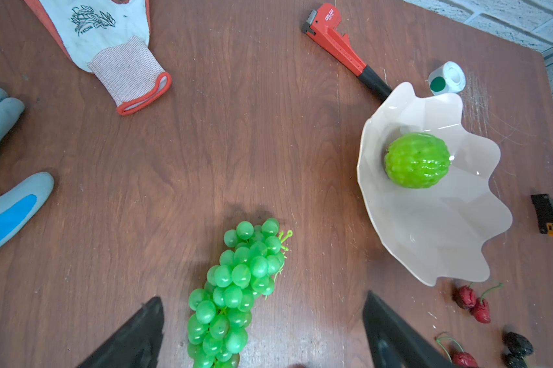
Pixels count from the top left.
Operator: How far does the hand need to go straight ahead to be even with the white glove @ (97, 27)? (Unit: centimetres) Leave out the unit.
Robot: 23.8
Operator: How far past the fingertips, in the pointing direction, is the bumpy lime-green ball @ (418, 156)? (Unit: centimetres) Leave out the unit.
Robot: 20.1
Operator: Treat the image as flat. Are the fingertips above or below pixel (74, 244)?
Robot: below
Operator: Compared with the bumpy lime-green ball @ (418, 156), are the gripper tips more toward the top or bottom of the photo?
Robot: bottom
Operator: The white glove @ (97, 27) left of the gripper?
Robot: yes
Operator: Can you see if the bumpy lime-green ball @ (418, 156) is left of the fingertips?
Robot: no
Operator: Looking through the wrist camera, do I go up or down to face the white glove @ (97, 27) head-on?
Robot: up
